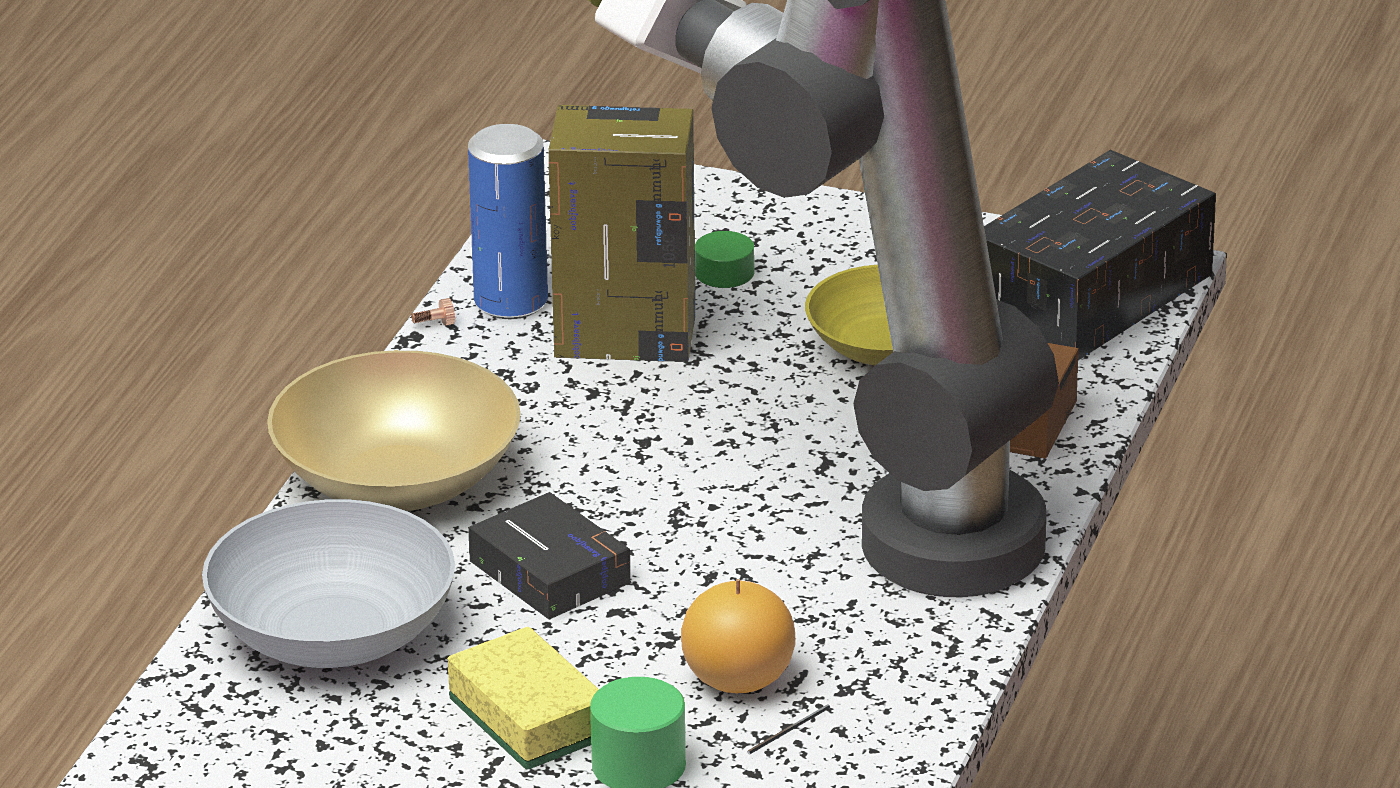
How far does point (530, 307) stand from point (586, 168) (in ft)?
0.53

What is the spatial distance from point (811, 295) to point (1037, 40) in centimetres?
183.7

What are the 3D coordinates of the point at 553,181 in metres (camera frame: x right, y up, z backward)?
(-0.101, 0.146, -3.635)

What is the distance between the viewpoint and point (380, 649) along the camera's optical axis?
335.9 centimetres

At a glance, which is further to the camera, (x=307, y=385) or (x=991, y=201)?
(x=991, y=201)

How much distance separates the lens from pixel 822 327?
12.181 ft

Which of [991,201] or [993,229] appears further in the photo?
[991,201]

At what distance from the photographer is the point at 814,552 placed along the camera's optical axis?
350.4 centimetres

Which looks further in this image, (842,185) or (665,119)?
(842,185)

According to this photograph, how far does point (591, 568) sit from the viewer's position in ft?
11.30

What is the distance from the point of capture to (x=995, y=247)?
370.7cm

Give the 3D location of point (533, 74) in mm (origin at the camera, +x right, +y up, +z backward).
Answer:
(-172, 330, -5459)

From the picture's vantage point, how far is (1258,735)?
4.47m

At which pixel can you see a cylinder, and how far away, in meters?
[638,733], 3.254 meters

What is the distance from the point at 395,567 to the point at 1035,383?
0.43m

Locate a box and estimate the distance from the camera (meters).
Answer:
(1102, 249), 3.696 meters

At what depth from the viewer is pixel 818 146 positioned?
3.29 metres

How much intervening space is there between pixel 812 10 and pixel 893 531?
0.37m

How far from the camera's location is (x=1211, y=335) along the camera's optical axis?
5013 mm
